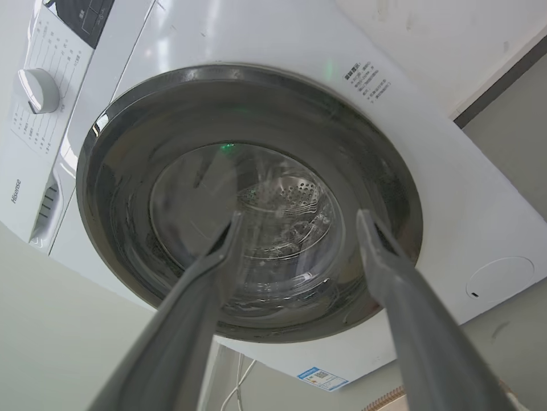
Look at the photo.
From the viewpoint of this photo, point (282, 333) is 53.5 centimeters away.
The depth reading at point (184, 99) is 33.0 centimeters.
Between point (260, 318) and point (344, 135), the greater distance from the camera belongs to point (260, 318).
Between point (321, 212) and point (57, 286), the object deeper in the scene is point (57, 286).
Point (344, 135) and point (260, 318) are 38.4 centimeters apart.
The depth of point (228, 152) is 41.2 centimeters.
